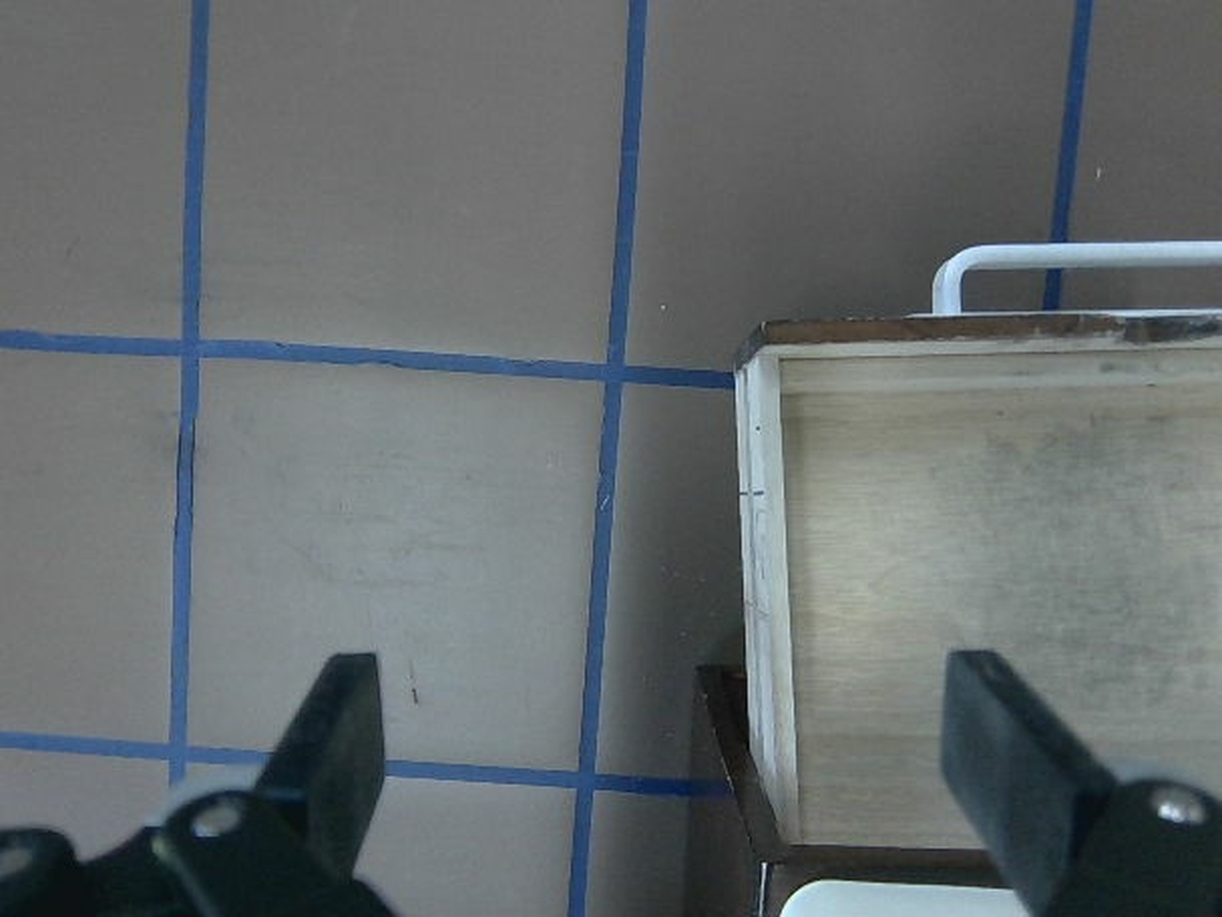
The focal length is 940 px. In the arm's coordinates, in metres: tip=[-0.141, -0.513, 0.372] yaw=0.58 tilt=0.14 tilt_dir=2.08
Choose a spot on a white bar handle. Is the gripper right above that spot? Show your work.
White bar handle: at (1174, 252)
Where the gripper would land: (624, 454)
Offset right in the image ≈ 0.229 m
Offset up in the image ≈ 0.094 m
Image right, in the arm's axes = (cos(yaw), sin(yaw)) = (cos(0.58), sin(0.58)) = (0.836, 0.548)
Image up, in the arm's axes = (-sin(yaw), cos(yaw)) = (-0.548, 0.836)
Move = offset right × image right + offset up × image up = 0.229 × (0.836, 0.548) + 0.094 × (-0.548, 0.836) = (0.140, 0.204) m
Goal = tip + move = (-0.141, -0.513) + (0.140, 0.204) = (-0.001, -0.309) m
Length of the move = √(0.140² + 0.204²) = 0.247 m
Lined up (within 0.02 m)? 0.247 ≥ 0.02, so no
